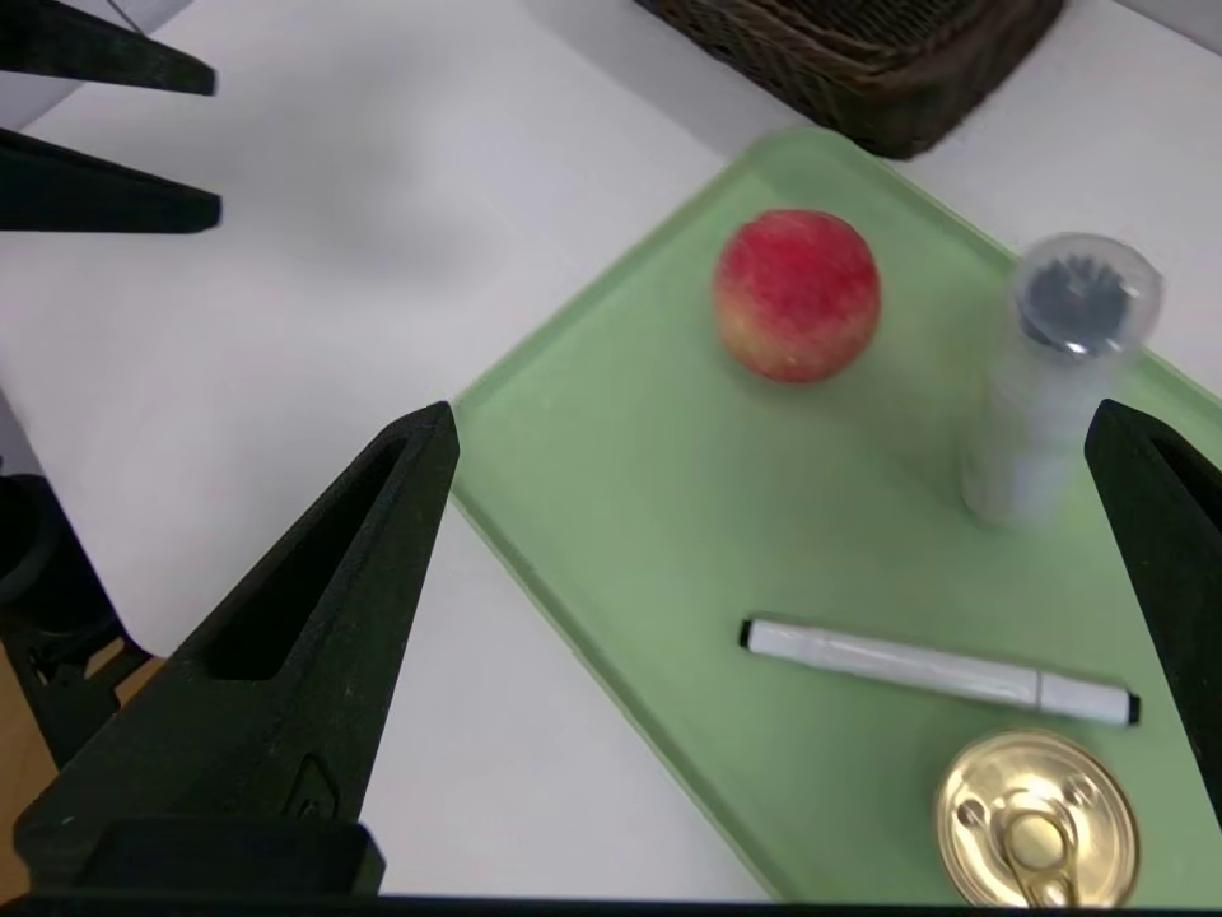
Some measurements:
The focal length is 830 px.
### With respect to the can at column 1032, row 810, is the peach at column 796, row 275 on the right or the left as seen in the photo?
left

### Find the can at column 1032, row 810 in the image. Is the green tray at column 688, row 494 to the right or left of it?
left

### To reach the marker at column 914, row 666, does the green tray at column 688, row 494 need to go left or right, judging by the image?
right

